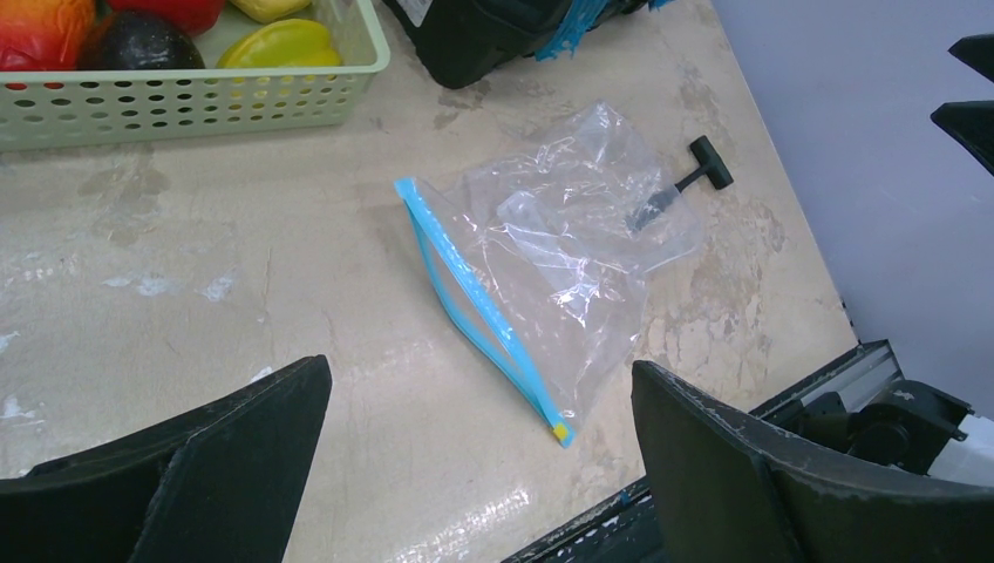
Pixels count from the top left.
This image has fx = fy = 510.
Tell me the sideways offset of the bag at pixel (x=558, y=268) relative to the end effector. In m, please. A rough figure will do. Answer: right by 0.06 m
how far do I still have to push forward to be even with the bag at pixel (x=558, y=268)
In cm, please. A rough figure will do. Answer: 26 cm
